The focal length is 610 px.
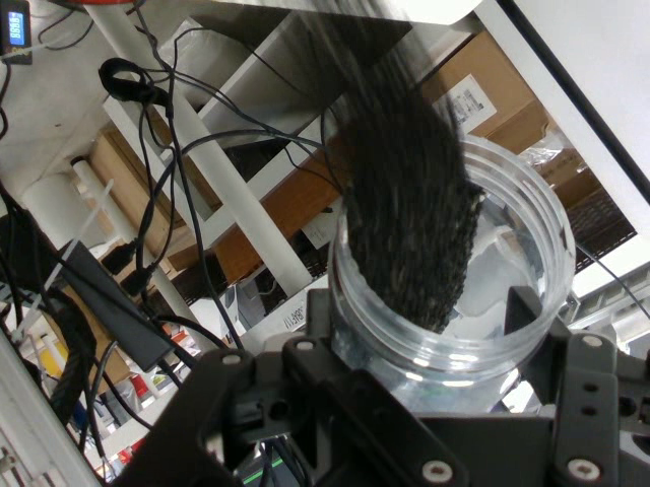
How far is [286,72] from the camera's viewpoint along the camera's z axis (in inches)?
54.29

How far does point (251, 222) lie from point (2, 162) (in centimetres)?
92.9

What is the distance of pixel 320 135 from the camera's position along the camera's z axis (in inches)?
48.42

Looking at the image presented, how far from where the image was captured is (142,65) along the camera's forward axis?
0.74m

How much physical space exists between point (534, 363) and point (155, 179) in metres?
1.36

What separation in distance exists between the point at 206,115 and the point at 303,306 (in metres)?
0.80

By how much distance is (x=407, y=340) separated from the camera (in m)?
0.15

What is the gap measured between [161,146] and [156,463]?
138.5cm

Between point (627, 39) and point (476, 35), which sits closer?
point (627, 39)

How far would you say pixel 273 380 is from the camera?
14.0 cm

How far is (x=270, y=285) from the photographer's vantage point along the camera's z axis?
1.48 metres

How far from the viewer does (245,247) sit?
4.519 feet

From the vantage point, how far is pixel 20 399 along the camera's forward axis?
0.39 m

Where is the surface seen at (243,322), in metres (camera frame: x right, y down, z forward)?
(-0.206, 0.199, 1.530)

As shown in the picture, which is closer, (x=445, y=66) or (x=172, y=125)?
(x=172, y=125)

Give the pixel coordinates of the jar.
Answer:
(508, 233)

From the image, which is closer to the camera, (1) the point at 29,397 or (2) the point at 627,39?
(1) the point at 29,397

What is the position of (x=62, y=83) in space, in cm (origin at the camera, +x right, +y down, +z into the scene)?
(-54.2, -32.8, 127.7)
